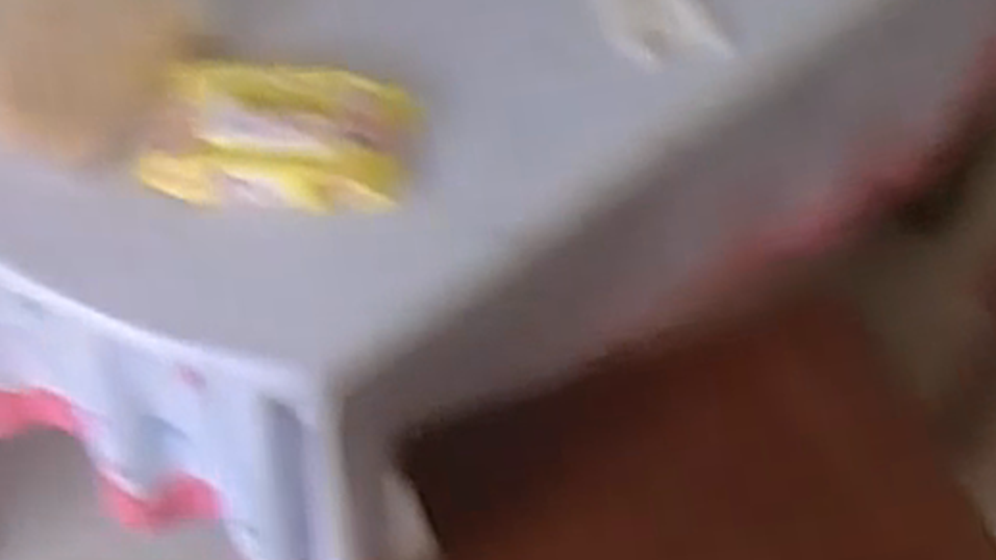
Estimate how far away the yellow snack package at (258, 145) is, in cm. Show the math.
Edge pixels: (137, 157), (409, 179)
Real size ≈ 19.0 cm
Size in pixels = √((409 − 137)² + (179 − 157)²) = 273 px
Focal length ≈ 1540 px
Depth = focal length × real size / size in pixels = 1540 × 19.0 / 273 = 107.2 cm
